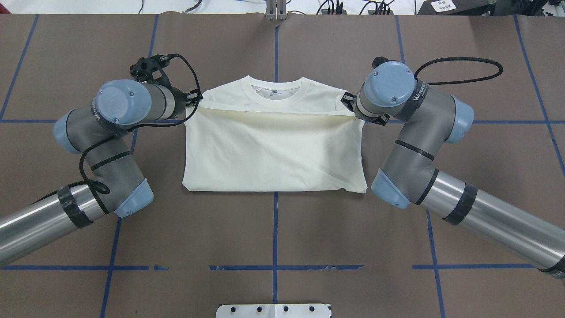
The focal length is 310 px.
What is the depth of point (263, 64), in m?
0.974
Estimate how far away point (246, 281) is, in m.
0.745
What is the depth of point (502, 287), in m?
0.747
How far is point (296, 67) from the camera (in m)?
0.971
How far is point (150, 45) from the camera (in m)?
0.986
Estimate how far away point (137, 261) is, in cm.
76.0
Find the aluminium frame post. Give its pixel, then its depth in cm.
(276, 9), 99.2 cm
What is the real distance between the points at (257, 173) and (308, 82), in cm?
32.6
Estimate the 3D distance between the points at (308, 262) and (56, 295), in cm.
60.3
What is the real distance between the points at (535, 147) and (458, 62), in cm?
33.2
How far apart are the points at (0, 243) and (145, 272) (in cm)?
32.0
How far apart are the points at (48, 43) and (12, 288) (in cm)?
72.9
